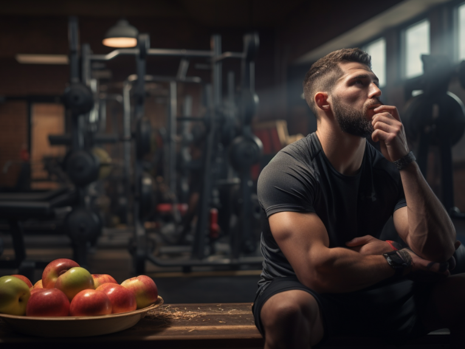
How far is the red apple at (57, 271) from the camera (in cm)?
133.9
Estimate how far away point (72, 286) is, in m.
1.23
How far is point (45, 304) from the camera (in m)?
1.17
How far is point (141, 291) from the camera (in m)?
1.30
